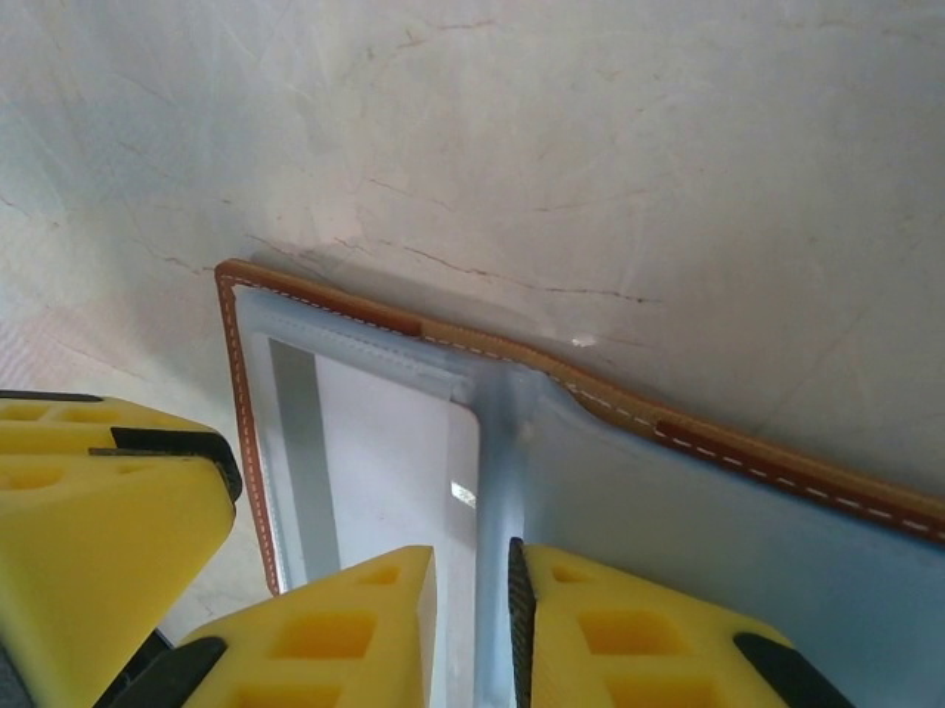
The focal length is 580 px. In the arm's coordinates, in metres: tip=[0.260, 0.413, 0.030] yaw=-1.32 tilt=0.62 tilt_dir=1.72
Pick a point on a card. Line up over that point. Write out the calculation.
Card: pixel (384, 444)
Going straight down, the gripper lands at: (489, 559)
Offset right in the picture: about -0.022 m
Offset up in the picture: about 0.014 m
Picture right, in the arm's axes = (cos(yaw), sin(yaw)) = (cos(-1.32), sin(-1.32)) = (0.248, -0.969)
Picture up, in the arm's axes = (-sin(yaw), cos(yaw)) = (0.969, 0.248)
Move = offset right * picture right + offset up * picture up = -0.022 * (0.248, -0.969) + 0.014 * (0.969, 0.248) = (0.008, 0.025) m
New position = tip + move = (0.260, 0.413) + (0.008, 0.025) = (0.268, 0.438) m
Distance to move = sqrt(0.008^2 + 0.025^2) = 0.026 m
Already lined up (within 0.02 m)? 0.026 >= 0.02, so no
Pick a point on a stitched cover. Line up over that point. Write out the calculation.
Stitched cover: pixel (709, 444)
Going straight down, the gripper lands at: (489, 559)
Offset right in the picture: about 0.029 m
Offset up in the picture: about 0.029 m
Picture right, in the arm's axes = (cos(yaw), sin(yaw)) = (cos(-1.32), sin(-1.32)) = (0.248, -0.969)
Picture up, in the arm's axes = (-sin(yaw), cos(yaw)) = (0.969, 0.248)
Move = offset right * picture right + offset up * picture up = 0.029 * (0.248, -0.969) + 0.029 * (0.969, 0.248) = (0.035, -0.021) m
New position = tip + move = (0.260, 0.413) + (0.035, -0.021) = (0.295, 0.392) m
Distance to move = sqrt(0.035^2 + (-0.021)^2) = 0.041 m
Already lined up (within 0.02 m)? 0.041 >= 0.02, so no
